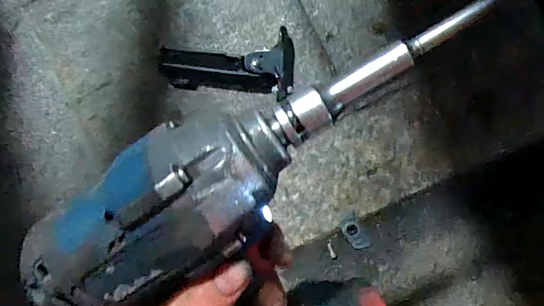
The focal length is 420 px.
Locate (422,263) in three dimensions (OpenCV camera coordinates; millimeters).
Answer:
(168, 123, 469)

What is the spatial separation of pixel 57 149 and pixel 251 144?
0.403 meters

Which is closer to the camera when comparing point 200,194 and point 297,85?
point 200,194

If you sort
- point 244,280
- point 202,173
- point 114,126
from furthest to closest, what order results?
point 114,126
point 244,280
point 202,173

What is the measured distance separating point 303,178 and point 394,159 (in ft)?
0.345

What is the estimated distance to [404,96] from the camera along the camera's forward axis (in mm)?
468

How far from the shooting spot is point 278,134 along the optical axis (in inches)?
7.89

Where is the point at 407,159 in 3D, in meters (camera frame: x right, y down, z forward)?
(0.152, 0.008, 0.473)

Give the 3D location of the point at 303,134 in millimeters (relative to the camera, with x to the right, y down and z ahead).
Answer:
(15, -9, 202)

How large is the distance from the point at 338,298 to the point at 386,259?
7.17 inches

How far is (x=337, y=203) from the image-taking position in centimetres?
48.3

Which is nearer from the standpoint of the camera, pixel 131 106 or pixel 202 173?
pixel 202 173

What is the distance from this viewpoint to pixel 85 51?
1.694ft

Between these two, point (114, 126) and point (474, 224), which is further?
point (114, 126)

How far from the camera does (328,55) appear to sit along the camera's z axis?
478 millimetres

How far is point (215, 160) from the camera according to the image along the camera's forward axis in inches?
7.29

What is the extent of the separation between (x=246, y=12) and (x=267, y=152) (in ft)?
1.106

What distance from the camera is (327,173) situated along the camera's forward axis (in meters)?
0.485

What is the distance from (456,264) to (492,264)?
3.6 centimetres

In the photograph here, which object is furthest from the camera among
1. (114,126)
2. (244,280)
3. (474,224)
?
(114,126)

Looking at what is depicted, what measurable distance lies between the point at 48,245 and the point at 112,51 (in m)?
0.376

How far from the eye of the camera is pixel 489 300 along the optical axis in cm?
45.0

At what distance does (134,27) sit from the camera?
508mm
